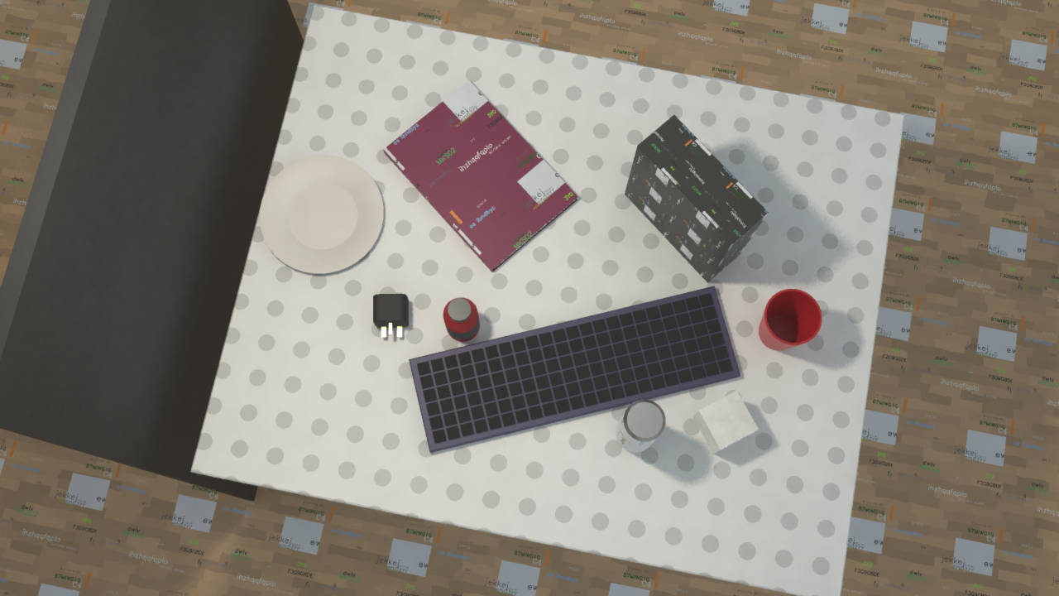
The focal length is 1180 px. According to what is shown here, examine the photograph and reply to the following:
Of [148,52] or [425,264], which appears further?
[425,264]

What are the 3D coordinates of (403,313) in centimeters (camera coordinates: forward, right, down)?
(159.7, -17.0, 2.1)

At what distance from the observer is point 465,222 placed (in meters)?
1.65

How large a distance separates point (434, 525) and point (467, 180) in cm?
77.4

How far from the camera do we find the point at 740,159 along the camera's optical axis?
1.70 m

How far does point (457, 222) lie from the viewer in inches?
65.14

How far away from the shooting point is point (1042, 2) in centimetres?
242.1

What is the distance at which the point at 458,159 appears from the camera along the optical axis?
1.68 metres

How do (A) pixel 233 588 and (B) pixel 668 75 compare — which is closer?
(B) pixel 668 75

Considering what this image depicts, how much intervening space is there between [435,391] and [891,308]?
106.6cm

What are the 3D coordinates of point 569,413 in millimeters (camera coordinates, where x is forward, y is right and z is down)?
(1594, 54, 156)

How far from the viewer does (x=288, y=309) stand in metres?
1.64

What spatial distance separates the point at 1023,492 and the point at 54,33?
6.853 ft

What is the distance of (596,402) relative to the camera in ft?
5.23

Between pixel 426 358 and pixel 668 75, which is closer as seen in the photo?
pixel 426 358

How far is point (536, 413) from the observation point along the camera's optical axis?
159.1 cm

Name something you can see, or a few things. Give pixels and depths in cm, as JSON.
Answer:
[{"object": "bottle", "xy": [462, 319], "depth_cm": 153.6}, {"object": "keyboard", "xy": [572, 368], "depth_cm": 160.6}]

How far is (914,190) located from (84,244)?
64.88 inches
